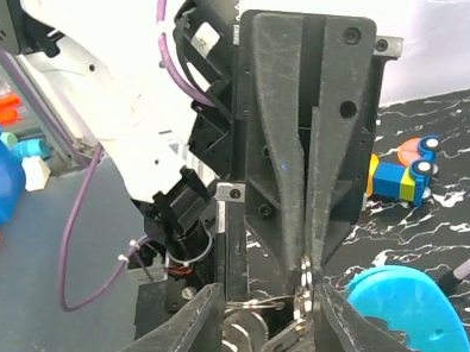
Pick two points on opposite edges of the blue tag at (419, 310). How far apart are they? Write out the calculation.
True size ≈ 2.2 cm
Edge pixels: (405, 332), (437, 285)
Apparent size = √((437 − 405)² + (332 − 285)²) = 57 px
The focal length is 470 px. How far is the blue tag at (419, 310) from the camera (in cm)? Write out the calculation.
Depth = focal length × true size ÷ apparent size = 470 × 2.2 ÷ 57 = 18.1 cm
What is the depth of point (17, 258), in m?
0.752
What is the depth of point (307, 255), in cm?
17.3
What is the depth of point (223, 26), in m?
0.278
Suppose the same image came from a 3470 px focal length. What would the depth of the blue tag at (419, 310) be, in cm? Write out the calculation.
Depth = focal length × true size ÷ apparent size = 3470 × 2.2 ÷ 57 = 133.9 cm
